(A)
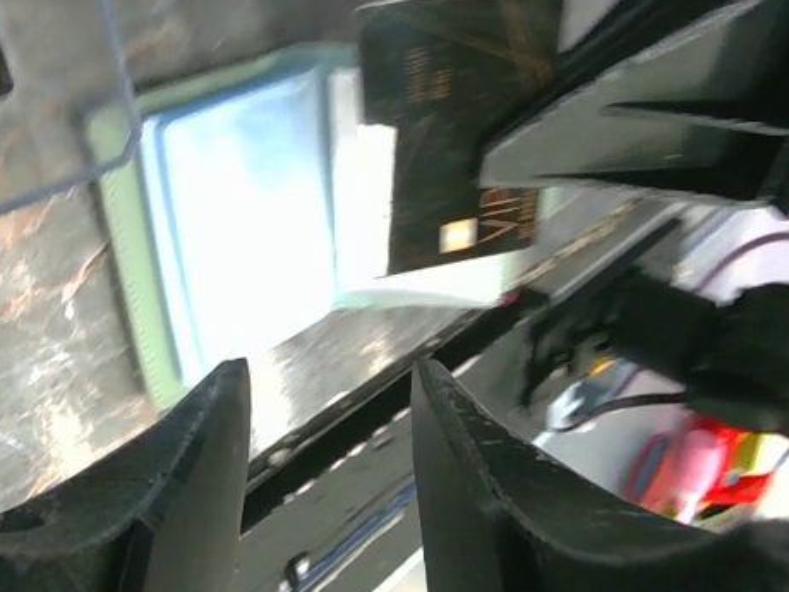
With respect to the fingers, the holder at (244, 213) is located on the left.
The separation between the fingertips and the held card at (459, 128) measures 9cm.
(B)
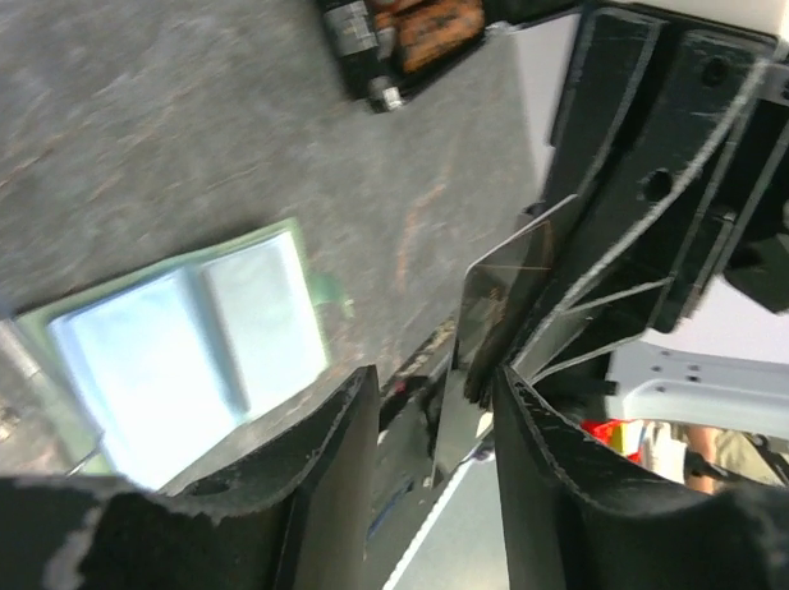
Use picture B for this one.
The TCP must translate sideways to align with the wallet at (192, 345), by 13cm to the left.
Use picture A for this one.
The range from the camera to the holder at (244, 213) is 25cm.
